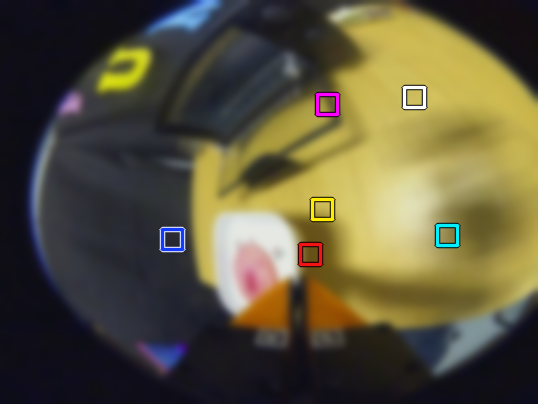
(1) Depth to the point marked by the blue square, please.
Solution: approx. 78.0 cm
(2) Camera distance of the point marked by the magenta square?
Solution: approx. 15.4 cm
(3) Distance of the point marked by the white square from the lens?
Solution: approx. 11.0 cm
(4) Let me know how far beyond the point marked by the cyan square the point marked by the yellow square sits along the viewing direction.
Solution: approx. 11.3 cm
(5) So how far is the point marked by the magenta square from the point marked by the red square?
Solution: approx. 20.6 cm
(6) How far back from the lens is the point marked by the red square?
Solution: approx. 22.6 cm
